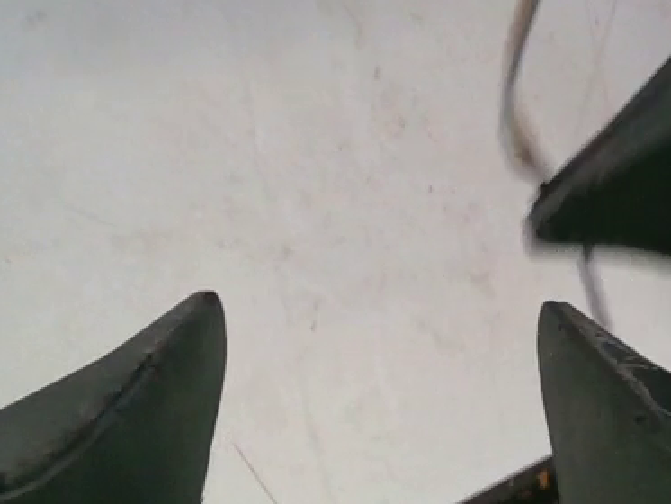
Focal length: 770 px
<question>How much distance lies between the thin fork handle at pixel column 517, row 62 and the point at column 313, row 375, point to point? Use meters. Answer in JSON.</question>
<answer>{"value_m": 0.199}</answer>
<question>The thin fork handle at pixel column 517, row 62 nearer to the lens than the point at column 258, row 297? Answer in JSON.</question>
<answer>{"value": false}</answer>
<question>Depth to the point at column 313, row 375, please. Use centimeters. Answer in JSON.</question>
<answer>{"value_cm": 35.6}</answer>
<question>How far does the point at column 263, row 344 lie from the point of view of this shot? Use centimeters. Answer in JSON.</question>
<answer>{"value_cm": 34.4}</answer>
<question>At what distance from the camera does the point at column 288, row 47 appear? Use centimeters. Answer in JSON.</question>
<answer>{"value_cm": 34.7}</answer>
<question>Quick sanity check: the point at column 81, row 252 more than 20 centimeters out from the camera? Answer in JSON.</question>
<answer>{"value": true}</answer>
